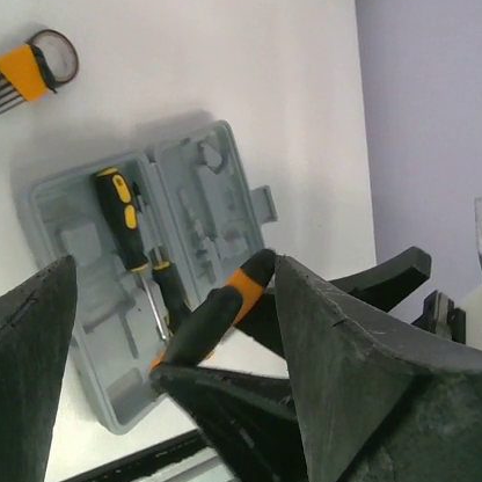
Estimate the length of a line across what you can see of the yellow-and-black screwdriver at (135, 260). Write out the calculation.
Real size ≈ 15.1 cm
Endpoints: (106, 170), (162, 340)
Size in the image = √((162 - 106)² + (340 - 170)²) = 179 px
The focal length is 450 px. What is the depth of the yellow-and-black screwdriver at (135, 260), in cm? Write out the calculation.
Distance from the camera = focal length · real size / size in the image = 450 · 15.1 / 179 = 38.0 cm
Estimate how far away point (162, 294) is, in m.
0.387
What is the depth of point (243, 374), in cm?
20.6
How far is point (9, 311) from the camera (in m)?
0.097
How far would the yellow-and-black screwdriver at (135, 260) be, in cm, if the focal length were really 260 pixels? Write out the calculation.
Distance from the camera = focal length · real size / size in the image = 260 · 15.1 / 179 = 21.9 cm
